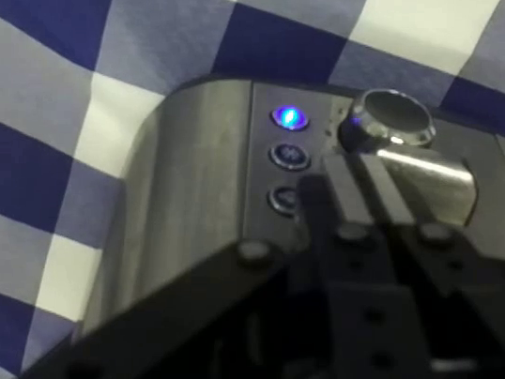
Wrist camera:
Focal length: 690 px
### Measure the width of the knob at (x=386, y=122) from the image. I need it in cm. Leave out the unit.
2.6

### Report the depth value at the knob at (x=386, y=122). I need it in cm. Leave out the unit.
19.8

